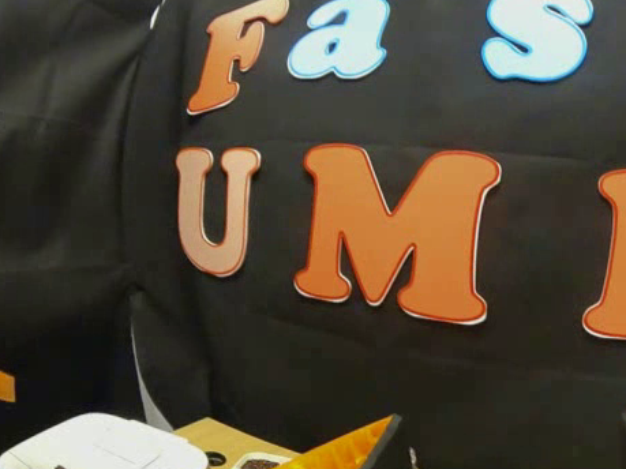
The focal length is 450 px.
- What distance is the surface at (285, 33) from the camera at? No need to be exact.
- ~0.85 meters
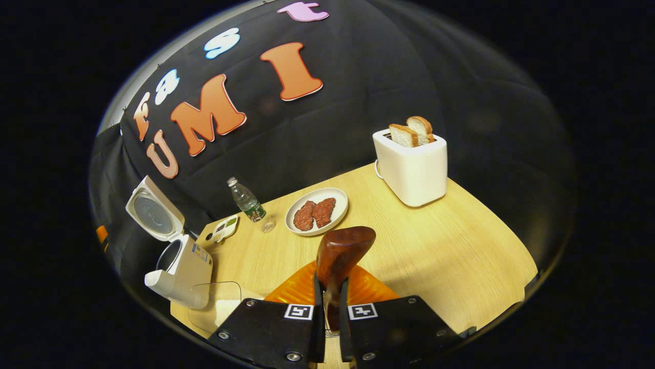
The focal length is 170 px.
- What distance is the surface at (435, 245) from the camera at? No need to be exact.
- ~0.24 meters
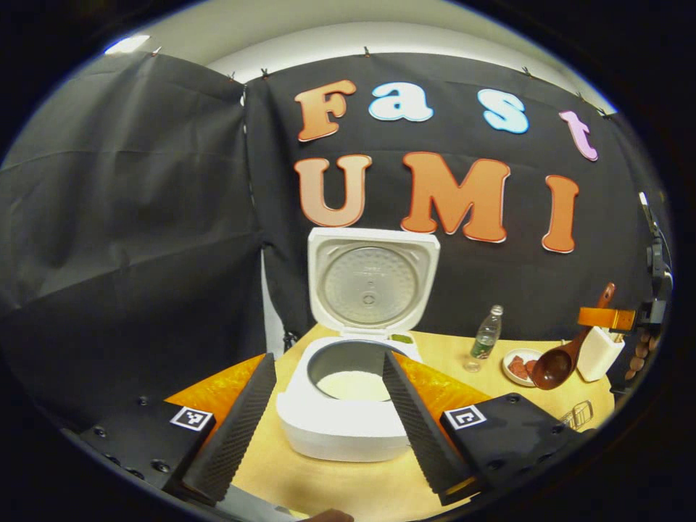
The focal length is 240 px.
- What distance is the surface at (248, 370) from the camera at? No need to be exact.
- ~0.11 meters
